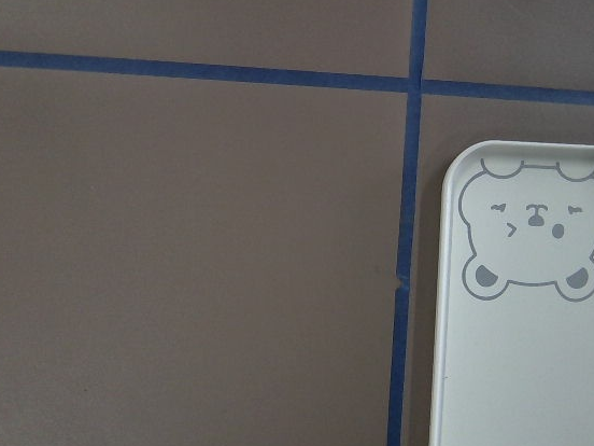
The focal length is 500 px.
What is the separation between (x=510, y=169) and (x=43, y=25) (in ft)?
1.069

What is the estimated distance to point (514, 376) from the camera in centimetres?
35.1

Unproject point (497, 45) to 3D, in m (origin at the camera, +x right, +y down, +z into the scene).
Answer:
(0.139, -0.122, 0.343)

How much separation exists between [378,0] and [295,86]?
8.1cm

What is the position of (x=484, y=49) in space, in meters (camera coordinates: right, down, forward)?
(0.129, -0.120, 0.342)

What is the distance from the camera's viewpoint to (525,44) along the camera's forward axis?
1.126 ft

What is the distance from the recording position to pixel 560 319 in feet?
1.153

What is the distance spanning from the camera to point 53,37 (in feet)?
1.086

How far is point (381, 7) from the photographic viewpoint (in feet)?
1.109

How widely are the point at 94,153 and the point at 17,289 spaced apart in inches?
4.08

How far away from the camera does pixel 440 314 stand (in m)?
0.343

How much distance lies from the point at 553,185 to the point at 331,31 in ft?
0.615

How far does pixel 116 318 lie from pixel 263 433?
129 millimetres

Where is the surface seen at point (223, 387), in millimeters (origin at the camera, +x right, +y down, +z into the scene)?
(-51, 114, 347)

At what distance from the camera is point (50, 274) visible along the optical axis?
1.109 feet

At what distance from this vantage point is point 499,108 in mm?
345

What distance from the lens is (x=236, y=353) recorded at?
0.346m

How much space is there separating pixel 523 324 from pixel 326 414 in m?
0.154
